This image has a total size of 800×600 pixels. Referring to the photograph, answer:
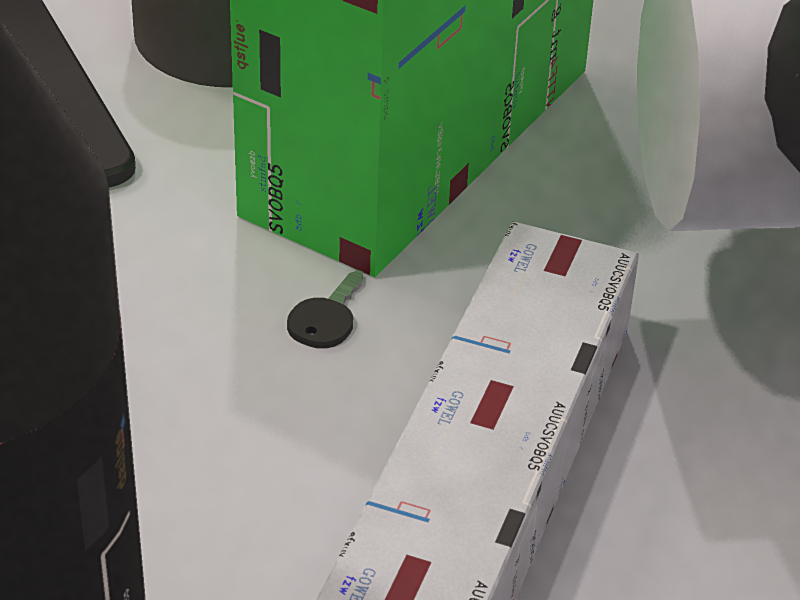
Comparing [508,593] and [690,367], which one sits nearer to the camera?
[508,593]

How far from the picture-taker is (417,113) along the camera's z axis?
647 millimetres

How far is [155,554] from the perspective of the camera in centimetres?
57.2

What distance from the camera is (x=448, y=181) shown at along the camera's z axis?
2.271 feet

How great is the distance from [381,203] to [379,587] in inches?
6.77

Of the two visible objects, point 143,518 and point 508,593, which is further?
point 143,518

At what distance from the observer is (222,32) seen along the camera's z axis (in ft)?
2.417

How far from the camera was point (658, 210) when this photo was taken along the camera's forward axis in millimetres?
609

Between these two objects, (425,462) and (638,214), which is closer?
(425,462)

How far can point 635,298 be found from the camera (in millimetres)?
667

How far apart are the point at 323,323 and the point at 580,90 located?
175 mm

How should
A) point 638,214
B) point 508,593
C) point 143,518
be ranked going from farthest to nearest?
point 638,214, point 143,518, point 508,593

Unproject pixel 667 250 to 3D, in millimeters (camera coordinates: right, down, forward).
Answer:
(96, -18, 687)

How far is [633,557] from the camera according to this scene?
0.577 m

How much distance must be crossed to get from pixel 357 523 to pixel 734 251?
217mm

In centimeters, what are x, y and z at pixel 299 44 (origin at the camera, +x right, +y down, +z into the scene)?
(-3.3, -8.4, 62.5)

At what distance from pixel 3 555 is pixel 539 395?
20.6cm

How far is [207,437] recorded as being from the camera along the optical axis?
24.00 inches

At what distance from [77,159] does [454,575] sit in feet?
0.612

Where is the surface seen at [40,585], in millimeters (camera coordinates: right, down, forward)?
(-81, 65, 431)

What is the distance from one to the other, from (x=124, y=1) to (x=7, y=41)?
431 mm

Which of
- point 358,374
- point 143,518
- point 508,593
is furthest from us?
point 358,374

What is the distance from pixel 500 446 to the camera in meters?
0.560
